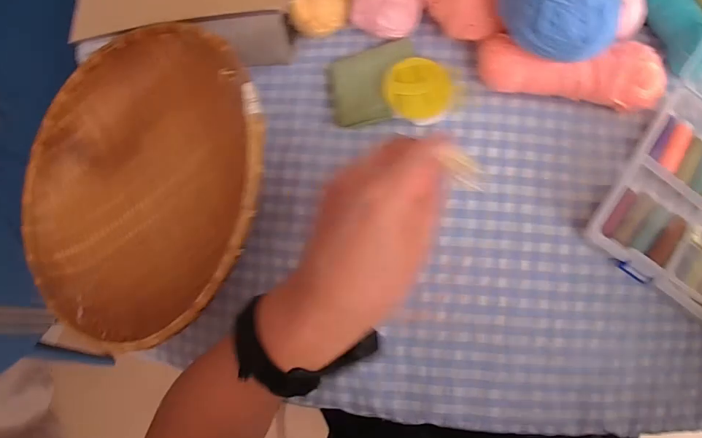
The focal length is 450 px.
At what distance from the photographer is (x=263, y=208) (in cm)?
40.3

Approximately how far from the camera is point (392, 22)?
1.215ft

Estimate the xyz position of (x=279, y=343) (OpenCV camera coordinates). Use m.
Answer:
(-0.045, 0.073, 0.260)

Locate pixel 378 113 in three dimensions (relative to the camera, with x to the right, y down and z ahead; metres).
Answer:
(0.022, -0.091, 0.381)

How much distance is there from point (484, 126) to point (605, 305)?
187 millimetres

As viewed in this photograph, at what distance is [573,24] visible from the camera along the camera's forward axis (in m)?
0.251

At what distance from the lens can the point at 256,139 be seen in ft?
1.120

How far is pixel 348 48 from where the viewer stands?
41.6cm

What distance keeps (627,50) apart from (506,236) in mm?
188

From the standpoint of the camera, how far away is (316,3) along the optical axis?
0.379 metres

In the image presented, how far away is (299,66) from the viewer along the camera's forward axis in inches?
16.63

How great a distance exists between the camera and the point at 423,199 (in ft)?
0.839

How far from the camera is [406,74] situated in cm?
37.9

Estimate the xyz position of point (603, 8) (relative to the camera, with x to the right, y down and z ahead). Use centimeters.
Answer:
(16.2, -14.6, 24.4)
